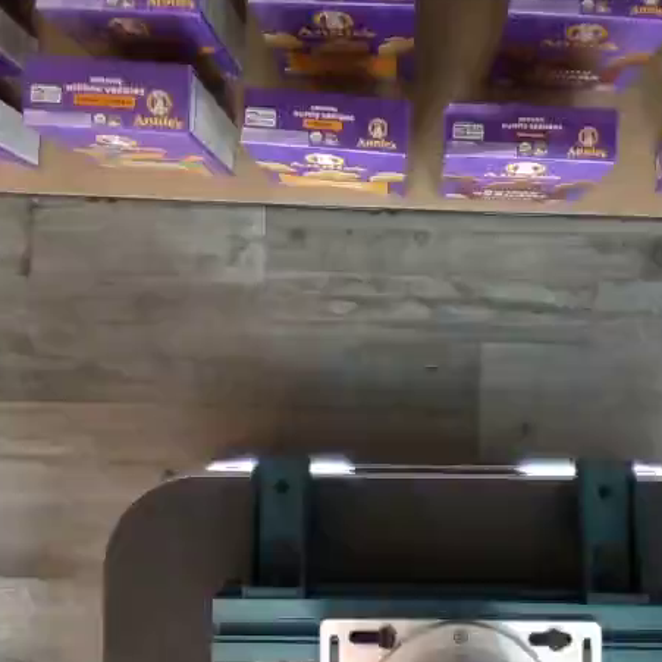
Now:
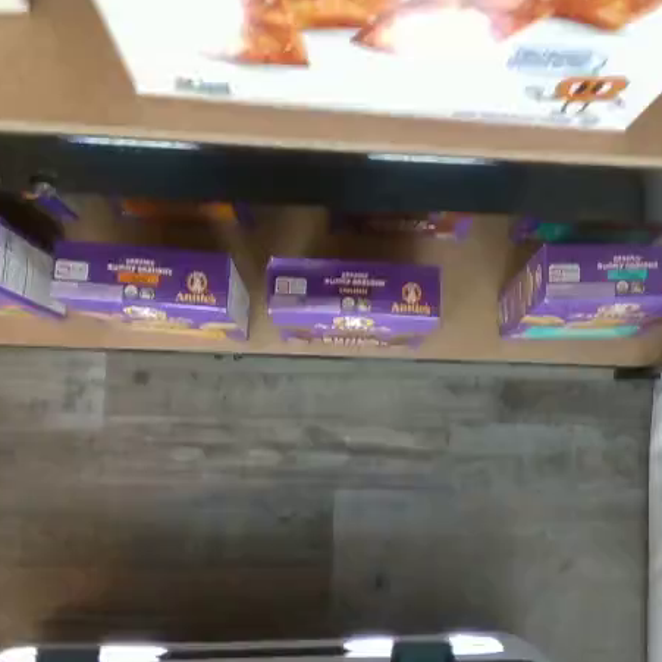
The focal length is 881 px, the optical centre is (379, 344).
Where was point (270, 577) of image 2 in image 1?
[421, 422]
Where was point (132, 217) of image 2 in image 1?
[294, 74]
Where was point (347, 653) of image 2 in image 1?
[521, 474]
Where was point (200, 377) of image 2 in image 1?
[353, 234]
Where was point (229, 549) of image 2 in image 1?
[383, 396]
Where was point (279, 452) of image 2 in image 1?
[428, 307]
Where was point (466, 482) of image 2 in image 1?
[611, 337]
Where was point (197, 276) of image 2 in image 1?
[378, 122]
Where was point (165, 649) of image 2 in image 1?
[352, 466]
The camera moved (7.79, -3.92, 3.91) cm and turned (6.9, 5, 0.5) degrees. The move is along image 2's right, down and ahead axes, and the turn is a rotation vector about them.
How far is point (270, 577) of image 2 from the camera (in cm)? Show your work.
Match in image 1: (421, 422)
Lens distortion: small
With the camera's turn undone = (421, 422) rotated by (-6.9, -5, -0.5) degrees = (345, 531)
Disparity in x = 345 − 270 = 75 px
Pixels from centre = 345 − 379 = -34 px
Depth = (focal length × move right − pixels from centre × move ahead) / disparity = (881 × 7.79 − (-34) × 3.91) / 75 = (6862.99 − (-132.94)) / 75 = 6995.93 / 75 = 93.3 cm
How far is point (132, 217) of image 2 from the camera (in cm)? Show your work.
Match in image 1: (294, 74)
Lens distortion: small
With the camera's turn undone = (294, 74) rotated by (-6.9, -5, -0.5) degrees = (217, 185)
Disparity in x = 217 − 132 = 85 px
Pixels from centre = 217 − 379 = -162 px
Depth = (focal length × move right − pixels from centre × move ahead) / disparity = (881 × 7.79 − (-162) × 3.91) / 85 = (6862.99 − (-633.42)) / 85 = 7496.41 / 85 = 88.2 cm
